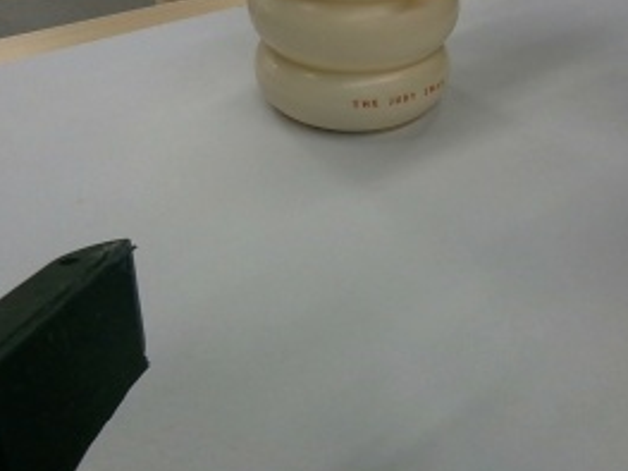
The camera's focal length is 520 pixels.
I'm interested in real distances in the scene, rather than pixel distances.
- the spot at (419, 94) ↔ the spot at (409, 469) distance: 170 millimetres
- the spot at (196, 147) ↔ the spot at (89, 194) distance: 54 millimetres
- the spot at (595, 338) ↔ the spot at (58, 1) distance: 1719 millimetres
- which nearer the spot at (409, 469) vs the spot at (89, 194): the spot at (409, 469)
